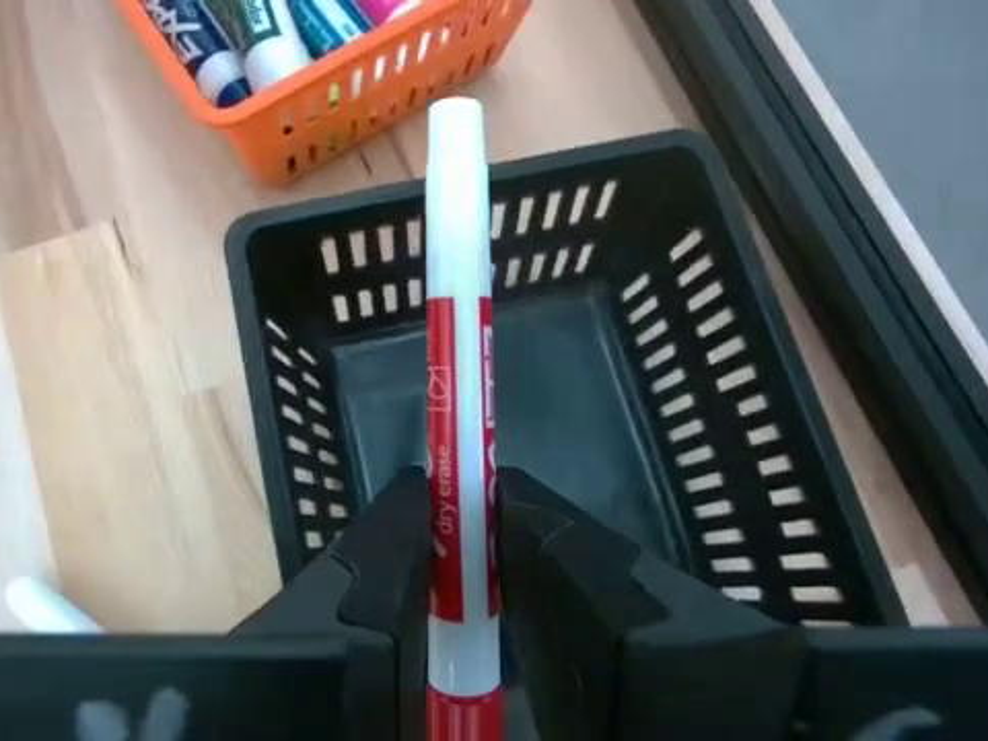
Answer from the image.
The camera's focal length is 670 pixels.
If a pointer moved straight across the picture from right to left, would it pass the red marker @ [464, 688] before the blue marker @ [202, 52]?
yes
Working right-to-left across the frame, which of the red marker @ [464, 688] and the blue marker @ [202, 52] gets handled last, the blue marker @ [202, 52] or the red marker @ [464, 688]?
the blue marker
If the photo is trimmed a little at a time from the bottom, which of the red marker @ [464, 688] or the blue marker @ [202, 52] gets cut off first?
the red marker
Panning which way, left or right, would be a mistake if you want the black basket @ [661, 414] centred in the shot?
left
